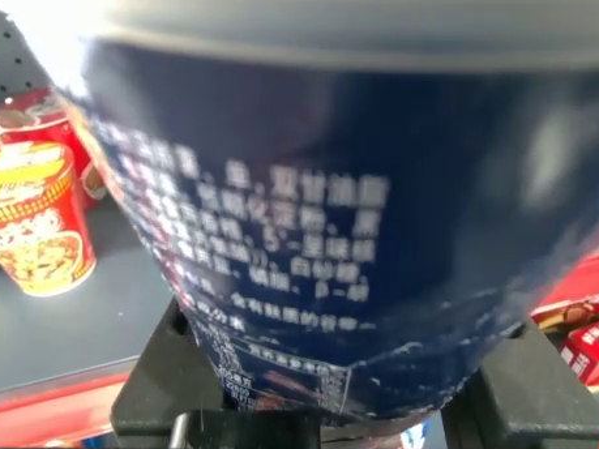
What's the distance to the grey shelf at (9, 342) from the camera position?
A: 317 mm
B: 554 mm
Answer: A
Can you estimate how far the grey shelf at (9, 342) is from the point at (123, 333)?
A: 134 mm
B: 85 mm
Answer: B
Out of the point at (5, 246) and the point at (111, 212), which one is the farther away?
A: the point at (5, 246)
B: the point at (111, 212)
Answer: B
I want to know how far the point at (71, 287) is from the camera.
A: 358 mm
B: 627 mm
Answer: A
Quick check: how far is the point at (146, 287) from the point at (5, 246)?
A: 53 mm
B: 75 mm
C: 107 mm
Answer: C
